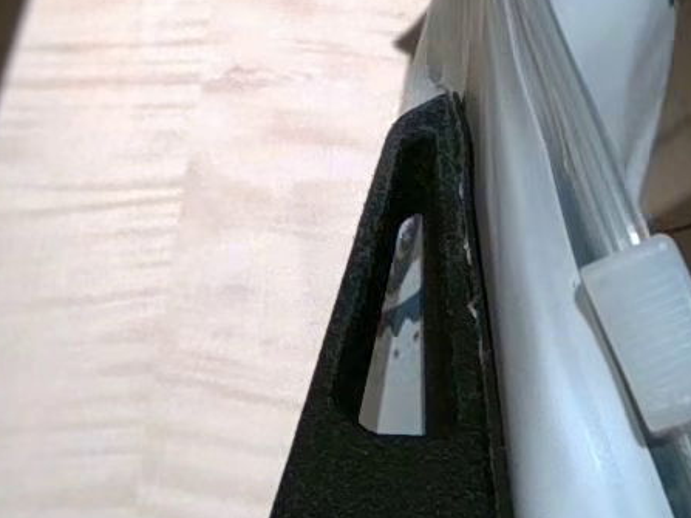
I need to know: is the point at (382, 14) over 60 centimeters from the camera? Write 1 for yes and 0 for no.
0
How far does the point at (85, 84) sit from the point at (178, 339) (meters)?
~0.125 meters.
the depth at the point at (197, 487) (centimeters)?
~32.7 centimeters.
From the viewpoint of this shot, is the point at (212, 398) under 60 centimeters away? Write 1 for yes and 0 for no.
1
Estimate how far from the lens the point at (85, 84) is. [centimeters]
~41.1 centimeters.
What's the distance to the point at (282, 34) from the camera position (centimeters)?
~42.5 centimeters.
